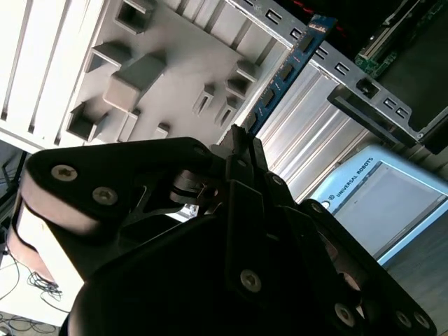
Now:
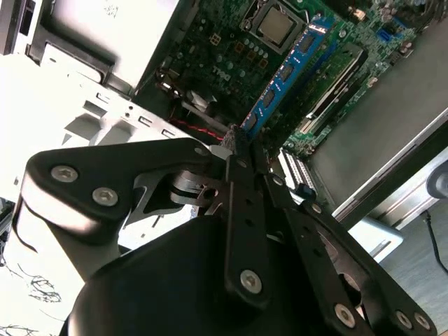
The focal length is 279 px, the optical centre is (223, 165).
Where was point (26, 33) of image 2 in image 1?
out of view
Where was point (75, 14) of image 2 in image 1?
out of view
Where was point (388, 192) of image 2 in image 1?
out of view
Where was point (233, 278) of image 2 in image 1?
on the gripper
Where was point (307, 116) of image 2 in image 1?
[386, 21]
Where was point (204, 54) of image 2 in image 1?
out of view
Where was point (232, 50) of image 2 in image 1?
out of view
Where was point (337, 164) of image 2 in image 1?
[411, 87]
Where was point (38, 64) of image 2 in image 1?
out of view
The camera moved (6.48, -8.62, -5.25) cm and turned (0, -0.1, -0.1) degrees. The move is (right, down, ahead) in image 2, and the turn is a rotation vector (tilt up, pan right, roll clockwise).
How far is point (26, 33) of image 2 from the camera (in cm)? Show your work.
Match in image 1: out of view, so can't triangulate
Depth ≈ 20.3 cm
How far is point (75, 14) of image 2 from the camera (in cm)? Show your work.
Match in image 1: out of view, so can't triangulate
Depth ≈ 20.5 cm
